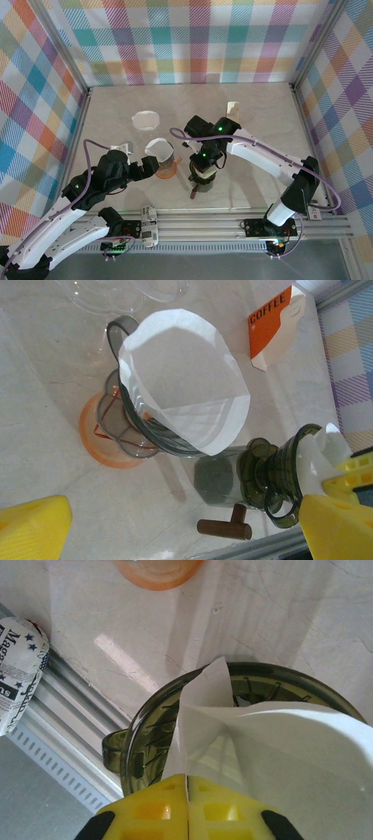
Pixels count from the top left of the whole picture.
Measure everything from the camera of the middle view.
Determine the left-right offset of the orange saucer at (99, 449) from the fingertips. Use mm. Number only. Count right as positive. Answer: -102
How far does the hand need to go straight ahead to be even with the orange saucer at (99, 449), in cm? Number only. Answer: 16.9
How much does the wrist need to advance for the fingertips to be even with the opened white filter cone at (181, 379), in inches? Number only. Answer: 5.1
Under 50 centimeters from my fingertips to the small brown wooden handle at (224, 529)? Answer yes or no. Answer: Yes
